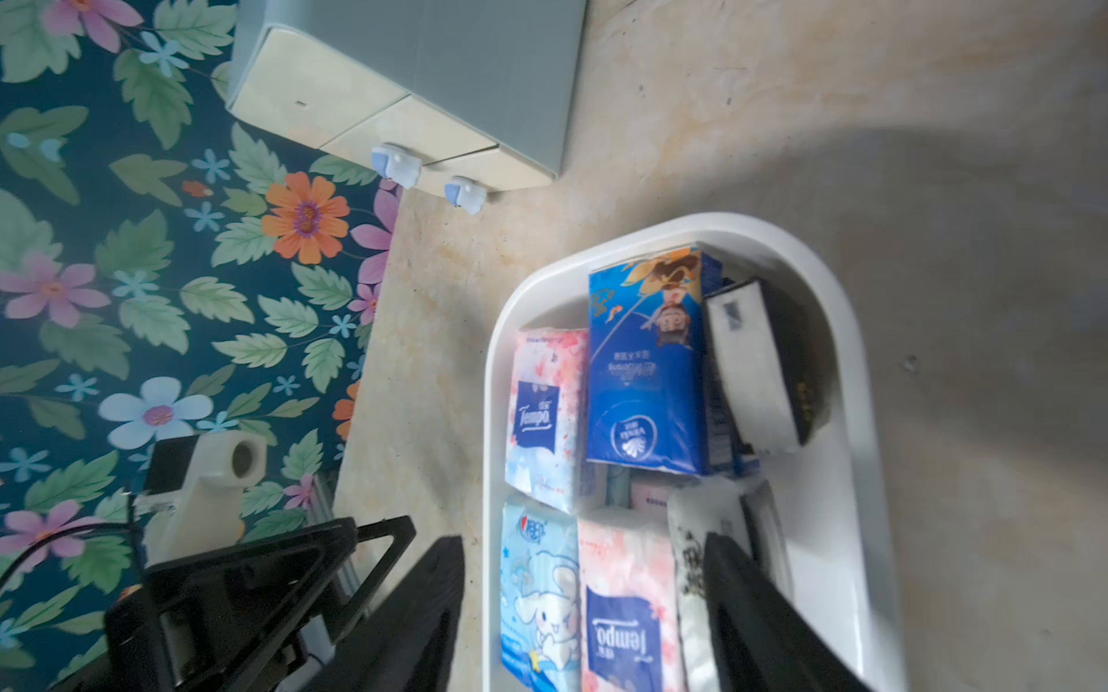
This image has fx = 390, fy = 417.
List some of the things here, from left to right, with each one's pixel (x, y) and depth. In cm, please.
1. blue tissue pack: [539, 571]; 16.3 cm
2. pink tissue pack: [545, 461]; 16.6 cm
3. pink tissue pack: [631, 642]; 13.1 cm
4. blue tissue pack: [647, 392]; 13.5 cm
5. white tissue pack: [695, 598]; 11.8 cm

